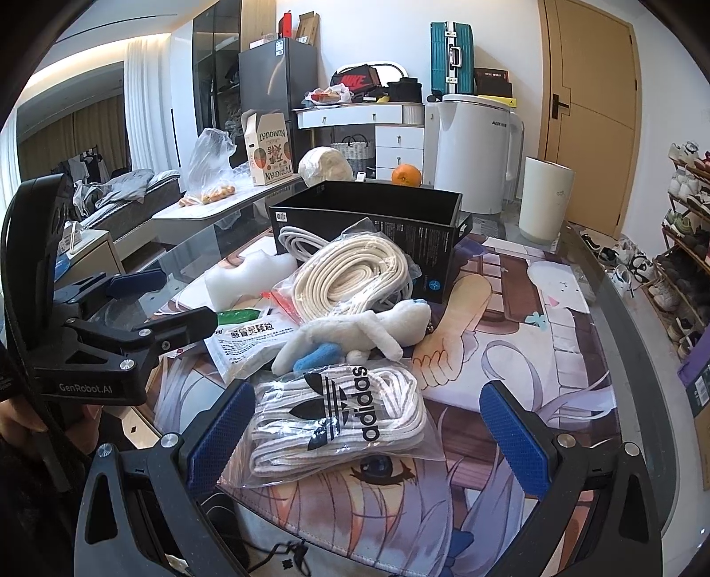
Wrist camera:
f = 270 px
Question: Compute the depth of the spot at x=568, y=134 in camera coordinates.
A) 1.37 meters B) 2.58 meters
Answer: A

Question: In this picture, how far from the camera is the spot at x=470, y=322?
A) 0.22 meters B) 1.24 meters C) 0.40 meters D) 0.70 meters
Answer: A

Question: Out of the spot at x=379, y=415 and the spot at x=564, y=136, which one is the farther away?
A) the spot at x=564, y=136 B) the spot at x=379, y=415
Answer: A

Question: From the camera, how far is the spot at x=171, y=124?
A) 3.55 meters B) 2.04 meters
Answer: B

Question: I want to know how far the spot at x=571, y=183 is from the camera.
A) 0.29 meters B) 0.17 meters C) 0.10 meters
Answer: A

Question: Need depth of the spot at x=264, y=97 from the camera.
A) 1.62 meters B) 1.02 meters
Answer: A

